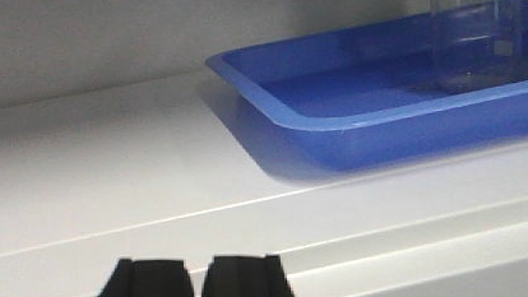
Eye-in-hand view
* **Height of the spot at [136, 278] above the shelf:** 6.9 centimeters
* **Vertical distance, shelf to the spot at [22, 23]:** 7.3 centimeters
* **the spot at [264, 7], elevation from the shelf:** 4.7 centimeters
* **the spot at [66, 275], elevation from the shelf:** 0.0 centimeters
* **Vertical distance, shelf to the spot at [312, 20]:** 2.5 centimeters
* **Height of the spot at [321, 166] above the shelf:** 0.0 centimeters
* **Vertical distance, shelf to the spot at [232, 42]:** 1.8 centimeters
